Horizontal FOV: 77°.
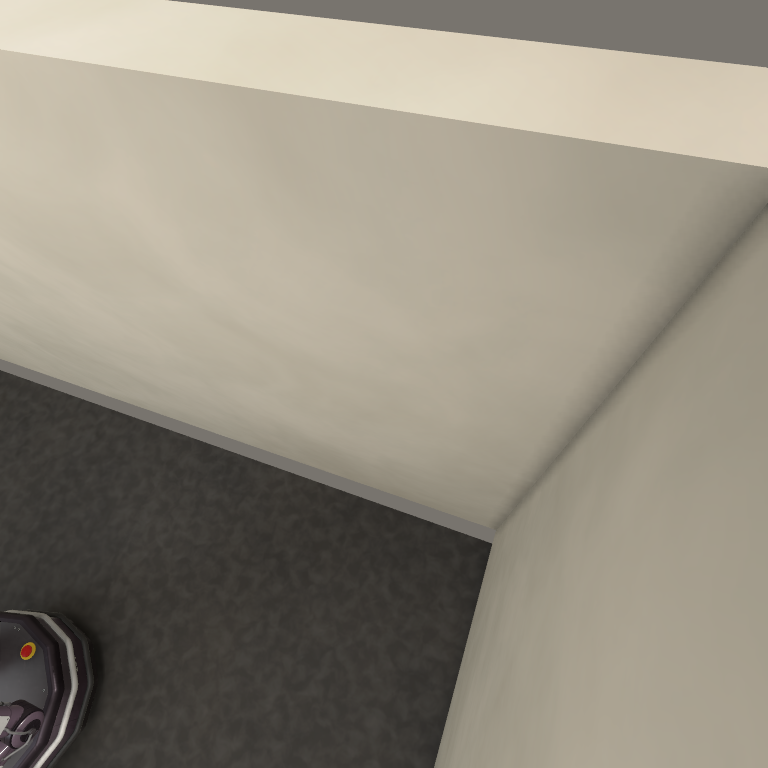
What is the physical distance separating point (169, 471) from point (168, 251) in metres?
1.496

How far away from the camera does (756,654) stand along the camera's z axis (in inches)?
8.17

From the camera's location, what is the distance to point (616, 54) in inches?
14.23

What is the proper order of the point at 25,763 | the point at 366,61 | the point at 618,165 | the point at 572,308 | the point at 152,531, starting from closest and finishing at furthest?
the point at 618,165 < the point at 366,61 < the point at 572,308 < the point at 25,763 < the point at 152,531

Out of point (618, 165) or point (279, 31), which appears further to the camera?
point (279, 31)

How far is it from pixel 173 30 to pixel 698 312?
519 millimetres

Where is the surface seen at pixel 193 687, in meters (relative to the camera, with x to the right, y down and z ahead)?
(-0.648, 1.032, 1.628)

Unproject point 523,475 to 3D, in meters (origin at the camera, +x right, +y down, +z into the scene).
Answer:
(0.306, 0.201, 1.050)

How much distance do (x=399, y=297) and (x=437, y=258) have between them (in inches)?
3.97

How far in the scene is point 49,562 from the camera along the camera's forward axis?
185.3 centimetres

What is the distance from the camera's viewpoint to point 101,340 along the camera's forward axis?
4.230 feet

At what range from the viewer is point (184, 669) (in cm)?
165.3

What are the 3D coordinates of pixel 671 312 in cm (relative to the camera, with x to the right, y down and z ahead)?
(26.8, -6.7, 44.7)

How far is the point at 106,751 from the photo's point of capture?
5.165ft

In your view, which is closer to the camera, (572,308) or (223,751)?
(572,308)

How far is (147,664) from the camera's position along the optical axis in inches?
65.78

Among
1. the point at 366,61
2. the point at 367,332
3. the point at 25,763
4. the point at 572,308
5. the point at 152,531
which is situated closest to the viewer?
the point at 366,61

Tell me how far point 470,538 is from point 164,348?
121.7cm

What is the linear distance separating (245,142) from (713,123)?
0.374 meters

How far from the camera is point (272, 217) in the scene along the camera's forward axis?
53.2cm

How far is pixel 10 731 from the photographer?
124.1 centimetres

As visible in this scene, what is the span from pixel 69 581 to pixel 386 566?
3.964ft

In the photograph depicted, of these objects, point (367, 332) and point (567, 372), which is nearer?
point (567, 372)
